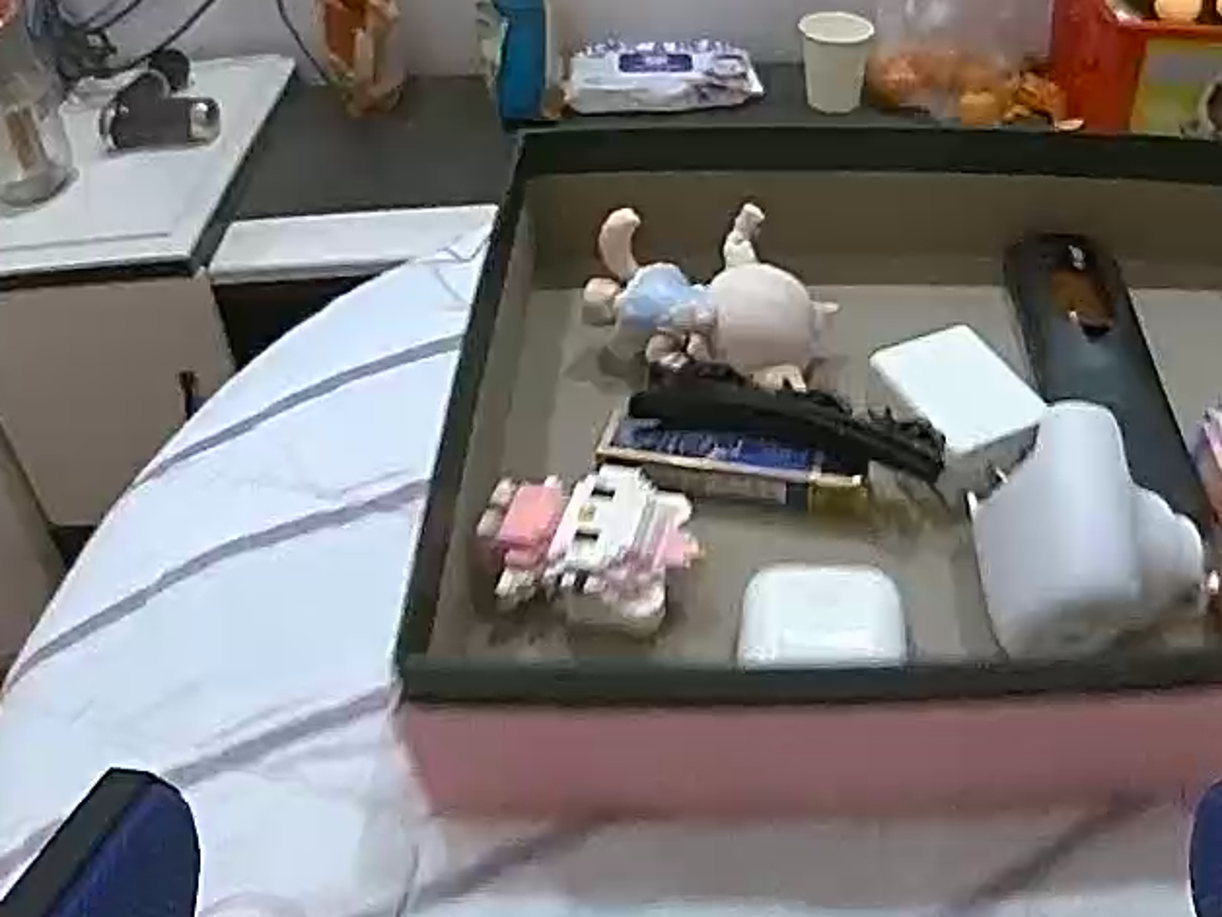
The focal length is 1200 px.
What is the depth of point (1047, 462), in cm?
29.3
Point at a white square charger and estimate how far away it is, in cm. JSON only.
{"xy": [958, 390], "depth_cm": 35.4}
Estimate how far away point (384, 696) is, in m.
0.306
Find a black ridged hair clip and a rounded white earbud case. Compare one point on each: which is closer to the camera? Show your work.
Black ridged hair clip: at (792, 429), depth ~ 34.9 cm
Rounded white earbud case: at (822, 618), depth ~ 29.7 cm
Comparison: 29.7 < 34.9
Answer: rounded white earbud case
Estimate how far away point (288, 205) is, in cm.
107.5
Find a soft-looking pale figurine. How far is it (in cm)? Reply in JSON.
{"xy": [715, 302], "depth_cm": 36.7}
